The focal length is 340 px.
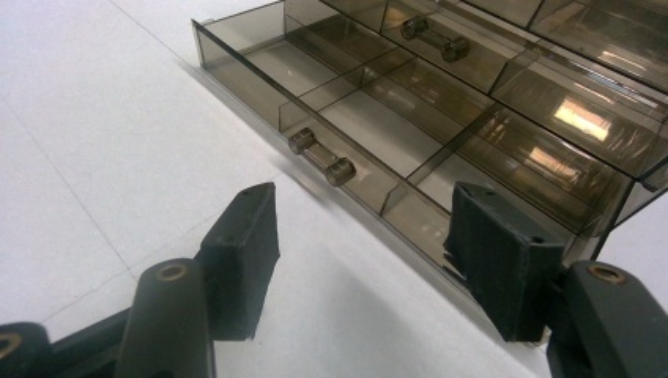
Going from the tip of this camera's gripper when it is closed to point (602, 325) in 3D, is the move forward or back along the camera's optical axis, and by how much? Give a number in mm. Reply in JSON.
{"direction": "back", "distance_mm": 60}

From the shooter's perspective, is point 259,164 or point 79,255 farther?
point 259,164

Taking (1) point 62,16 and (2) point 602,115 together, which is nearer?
(2) point 602,115

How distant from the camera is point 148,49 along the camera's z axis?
0.728ft

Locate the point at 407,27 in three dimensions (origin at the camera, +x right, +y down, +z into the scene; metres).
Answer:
(0.037, -0.081, 0.172)

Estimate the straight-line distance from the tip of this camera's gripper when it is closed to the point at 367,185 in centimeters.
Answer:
4.0

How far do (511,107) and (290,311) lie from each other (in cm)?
13.8

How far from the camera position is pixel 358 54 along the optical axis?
0.702 feet

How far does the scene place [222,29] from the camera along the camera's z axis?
20.5 cm

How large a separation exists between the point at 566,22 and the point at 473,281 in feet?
0.379

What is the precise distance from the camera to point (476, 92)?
6.80 inches

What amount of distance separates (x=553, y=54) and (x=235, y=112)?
0.157m

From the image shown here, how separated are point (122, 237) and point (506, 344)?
6.23 inches

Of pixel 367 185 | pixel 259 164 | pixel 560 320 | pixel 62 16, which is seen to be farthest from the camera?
pixel 62 16

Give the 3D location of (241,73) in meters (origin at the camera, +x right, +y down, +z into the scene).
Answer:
(-0.048, -0.061, 0.181)

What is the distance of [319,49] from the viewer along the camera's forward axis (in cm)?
23.5

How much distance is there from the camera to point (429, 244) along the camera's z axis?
0.143m

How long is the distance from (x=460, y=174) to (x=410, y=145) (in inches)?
1.25

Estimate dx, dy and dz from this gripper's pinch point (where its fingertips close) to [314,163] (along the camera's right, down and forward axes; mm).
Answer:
(-18, -18, 46)

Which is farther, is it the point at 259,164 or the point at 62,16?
the point at 62,16

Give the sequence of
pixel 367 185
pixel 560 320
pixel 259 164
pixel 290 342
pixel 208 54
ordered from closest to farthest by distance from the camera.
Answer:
pixel 560 320
pixel 290 342
pixel 367 185
pixel 259 164
pixel 208 54

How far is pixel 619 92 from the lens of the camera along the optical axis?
5.28 inches

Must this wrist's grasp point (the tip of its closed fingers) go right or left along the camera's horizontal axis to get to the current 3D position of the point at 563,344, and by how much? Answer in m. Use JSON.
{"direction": "right", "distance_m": 0.035}

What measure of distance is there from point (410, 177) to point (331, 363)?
3.44 inches

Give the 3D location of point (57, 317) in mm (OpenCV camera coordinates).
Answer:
(-95, 45, 117)

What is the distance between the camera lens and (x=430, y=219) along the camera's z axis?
0.439ft

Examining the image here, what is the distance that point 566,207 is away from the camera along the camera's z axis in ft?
0.565
